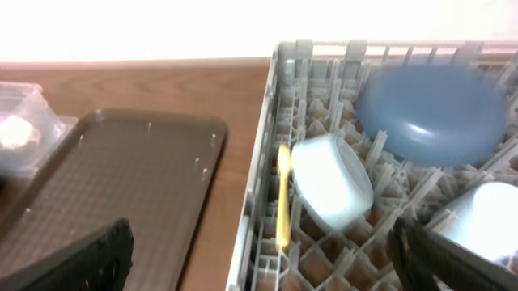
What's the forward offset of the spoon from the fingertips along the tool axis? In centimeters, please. 22 centimetres
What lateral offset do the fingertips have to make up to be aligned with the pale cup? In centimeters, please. Right 22 centimetres
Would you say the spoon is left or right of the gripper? Right
